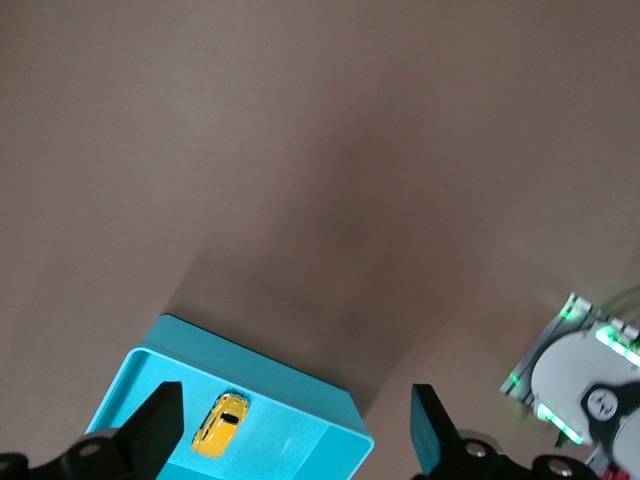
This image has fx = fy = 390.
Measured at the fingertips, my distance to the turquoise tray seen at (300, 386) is 38 cm.
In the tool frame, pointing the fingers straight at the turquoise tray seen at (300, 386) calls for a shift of 2 cm left and 16 cm down.
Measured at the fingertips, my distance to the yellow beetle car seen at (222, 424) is 44 cm.
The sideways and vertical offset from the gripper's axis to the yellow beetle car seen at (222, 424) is 13 cm left and 22 cm down.
